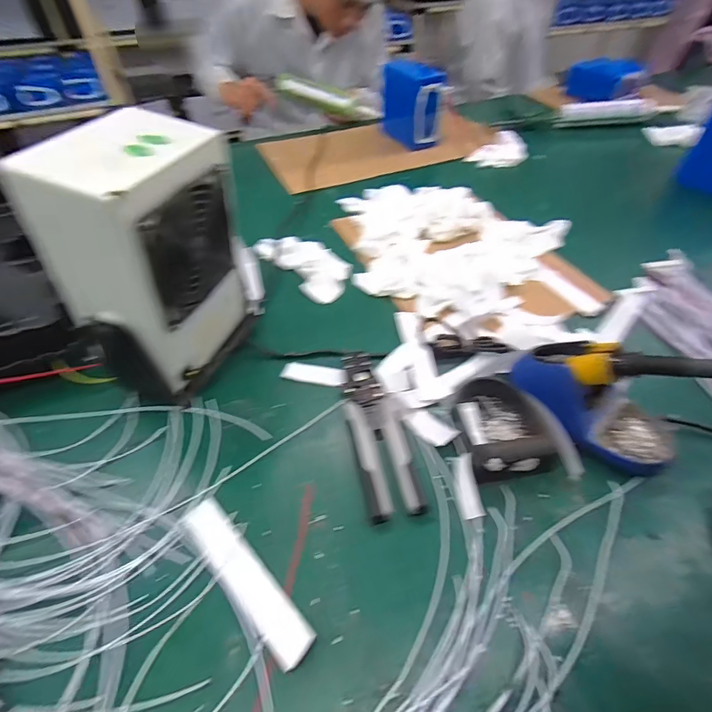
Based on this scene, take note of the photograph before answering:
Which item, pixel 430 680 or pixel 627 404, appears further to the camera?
pixel 627 404

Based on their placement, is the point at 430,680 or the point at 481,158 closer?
the point at 430,680

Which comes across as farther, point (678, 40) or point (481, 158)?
point (678, 40)

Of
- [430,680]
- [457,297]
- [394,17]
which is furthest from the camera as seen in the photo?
[394,17]

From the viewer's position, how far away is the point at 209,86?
1110 mm

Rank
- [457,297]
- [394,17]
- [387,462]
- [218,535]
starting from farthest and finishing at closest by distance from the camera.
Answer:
[394,17]
[457,297]
[387,462]
[218,535]

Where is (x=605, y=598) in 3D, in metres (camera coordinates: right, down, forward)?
(0.186, 0.181, 0.310)

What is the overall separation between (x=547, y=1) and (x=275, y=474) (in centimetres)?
139.0

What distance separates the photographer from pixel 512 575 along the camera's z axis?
12.85 inches

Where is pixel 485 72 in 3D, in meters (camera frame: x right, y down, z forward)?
(0.342, -0.750, 1.104)

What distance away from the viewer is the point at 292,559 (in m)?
0.337

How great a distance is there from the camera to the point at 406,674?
0.934ft

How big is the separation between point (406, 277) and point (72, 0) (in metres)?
1.564

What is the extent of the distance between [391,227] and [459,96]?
2.590ft

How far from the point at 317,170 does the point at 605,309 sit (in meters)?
0.608

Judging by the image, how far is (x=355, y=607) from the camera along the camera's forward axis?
31.5 cm

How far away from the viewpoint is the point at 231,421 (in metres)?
0.433

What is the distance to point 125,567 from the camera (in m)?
0.334

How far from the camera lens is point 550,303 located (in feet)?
1.845

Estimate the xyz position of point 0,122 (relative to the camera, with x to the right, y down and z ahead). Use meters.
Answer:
(-1.222, -0.804, 1.432)

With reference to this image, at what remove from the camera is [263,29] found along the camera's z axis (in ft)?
3.439

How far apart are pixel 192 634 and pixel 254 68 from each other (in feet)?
4.153

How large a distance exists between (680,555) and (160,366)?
1.588 ft
